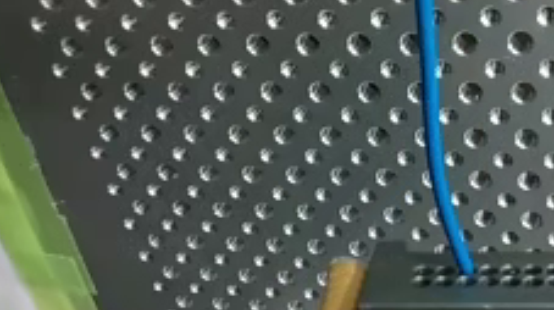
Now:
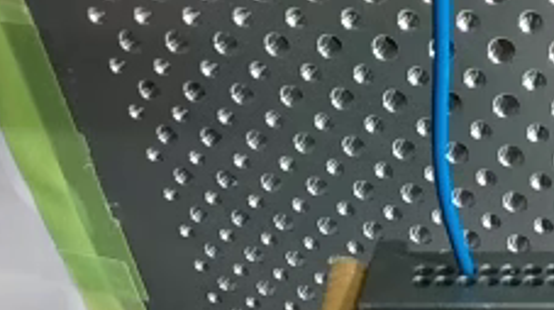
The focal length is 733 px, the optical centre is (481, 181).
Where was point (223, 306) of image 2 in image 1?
[168, 294]
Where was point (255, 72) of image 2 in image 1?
[190, 71]
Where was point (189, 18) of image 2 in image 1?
[127, 24]
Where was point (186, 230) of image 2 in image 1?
[131, 223]
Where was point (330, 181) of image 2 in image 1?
[265, 169]
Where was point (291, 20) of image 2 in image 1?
[222, 23]
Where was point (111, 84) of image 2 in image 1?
[54, 88]
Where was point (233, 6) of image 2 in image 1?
[168, 11]
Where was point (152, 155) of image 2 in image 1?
[96, 153]
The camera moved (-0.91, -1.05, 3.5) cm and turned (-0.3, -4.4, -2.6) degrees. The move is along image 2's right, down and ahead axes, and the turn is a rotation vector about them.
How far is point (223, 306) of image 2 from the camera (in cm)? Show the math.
Match in image 1: (168, 294)
Lens distortion: small
Corrected for the turn = (168, 294) rotated by (0.3, 4.4, 2.6) degrees = (228, 274)
Parallax in y = 274 - 306 = -32 px
Pixels from centre = 274 - 181 = 93 px
Depth = (focal length × move down - pixels from centre × move ahead) / parallax = (733 × (-1.05) - 93 × 3.5) / (-32) = (-769.65 - 325.5) / (-32) = -1095.15 / (-32) = 34.2 cm
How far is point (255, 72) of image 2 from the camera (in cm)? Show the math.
Match in image 1: (190, 71)
Lens distortion: small
Corrected for the turn = (190, 71) rotated by (0.3, 4.4, 2.6) degrees = (258, 59)
Parallax in y = 59 - 72 = -13 px
Pixels from centre = 59 - 181 = -122 px
Depth = (focal length × move down - pixels from centre × move ahead) / parallax = (733 × (-1.05) - (-122) × 3.5) / (-13) = (-769.65 - (-427)) / (-13) = -342.65 / (-13) = 26.4 cm
